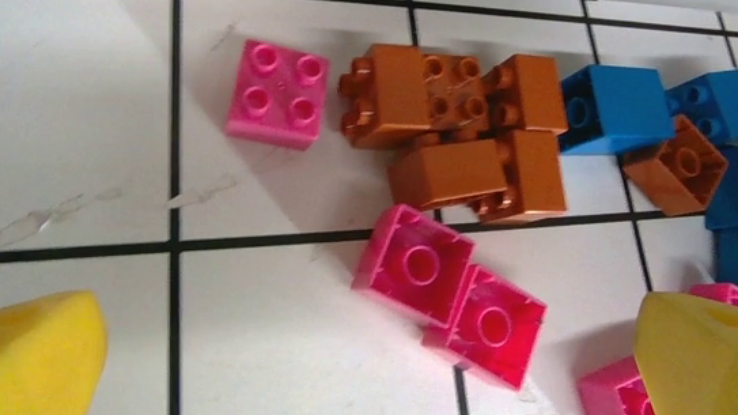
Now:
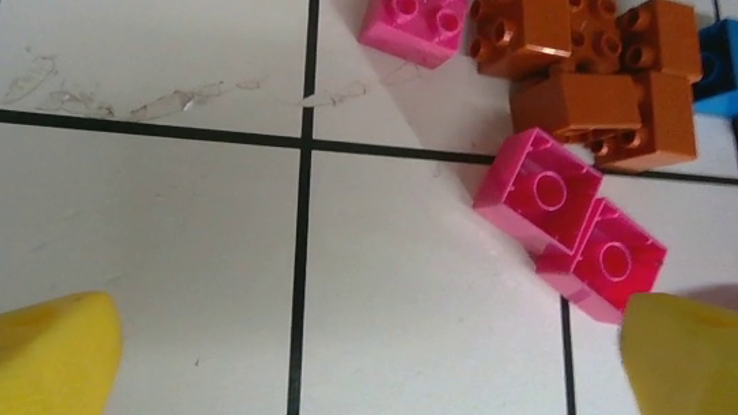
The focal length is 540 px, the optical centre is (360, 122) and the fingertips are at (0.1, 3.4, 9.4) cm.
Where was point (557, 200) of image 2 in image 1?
[430, 274]
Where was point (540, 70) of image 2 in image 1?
[407, 141]
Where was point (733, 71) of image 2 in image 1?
[598, 117]
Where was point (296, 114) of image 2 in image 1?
[162, 218]
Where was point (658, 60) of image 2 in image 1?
[522, 118]
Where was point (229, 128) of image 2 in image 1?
[91, 243]
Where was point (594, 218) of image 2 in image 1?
[468, 286]
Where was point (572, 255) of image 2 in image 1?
[447, 328]
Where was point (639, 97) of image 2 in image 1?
[503, 158]
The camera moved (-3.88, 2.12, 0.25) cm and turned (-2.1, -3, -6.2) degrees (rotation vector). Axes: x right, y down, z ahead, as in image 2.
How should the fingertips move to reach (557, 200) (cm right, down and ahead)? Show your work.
Match in image 1: (430, 274)
Lens distortion: small
Without the rotation = (430, 274) rotated by (2.1, 3, 6.2) degrees = (442, 262)
Parallax in x = 442 − 557 = -115 px
Pixels from centre = 442 − 360 = 82 px
Depth = (focal length × move right − pixels from centre × move ahead) ÷ parallax = (540 × (-3.88) − 82 × 0.25) ÷ (-115) = (-2095.2 − 20.5) ÷ (-115) = -2115.7 ÷ (-115) = 18.4 cm
Right of the camera = (x − centre x) × depth ÷ focal length = (557 − 360) × 18.4 ÷ 540 = 6.7 cm
Down from the camera = (y − centre y) × depth ÷ focal length = (200 − 122) × 18.4 ÷ 540 = 2.7 cm
From the fingertips = (right, down, depth) − fingertips = (6.7, 2.7, 18.4) − (0.1, 3.4, 9.4) = (6.6, -0.7, 9.0) cm
Is that point where the fingertips would close? no
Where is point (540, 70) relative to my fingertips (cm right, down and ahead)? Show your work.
Match in image 1: (407, 141)
Lens distortion: small
Without the rotation = (407, 141) rotated by (2.1, 3, 6.2) degrees = (434, 128)
Parallax in x = 434 − 540 = -106 px
Pixels from centre = 434 − 360 = 74 px
Depth = (focal length × move right − pixels from centre × move ahead) ÷ parallax = (540 × (-3.88) − 74 × 0.25) ÷ (-106) = (-2095.2 − 18.5) ÷ (-106) = -2113.7 ÷ (-106) = 19.9 cm
Right of the camera = (x − centre x) × depth ÷ focal length = (540 − 360) × 19.9 ÷ 540 = 6.6 cm
Down from the camera = (y − centre y) × depth ÷ focal length = (70 − 122) × 19.9 ÷ 540 = -1.9 cm
From the fingertips = (right, down, depth) − fingertips = (6.6, -1.9, 19.9) − (0.1, 3.4, 9.4) = (6.5, -5.3, 10.5) cm
Is that point where the fingertips would close? no
